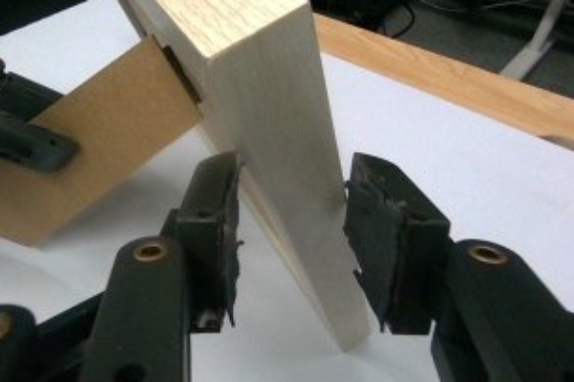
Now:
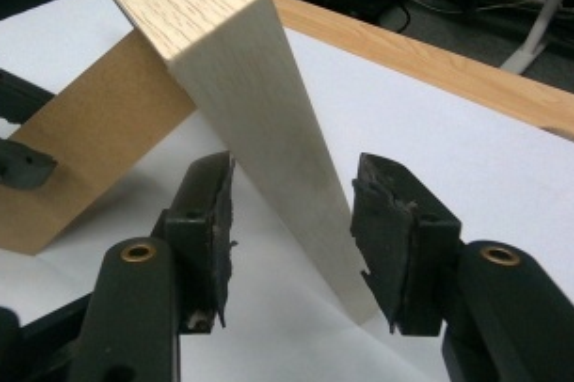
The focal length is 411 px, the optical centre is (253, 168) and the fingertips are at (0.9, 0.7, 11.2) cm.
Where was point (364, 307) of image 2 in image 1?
[351, 334]
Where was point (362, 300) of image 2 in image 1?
[350, 325]
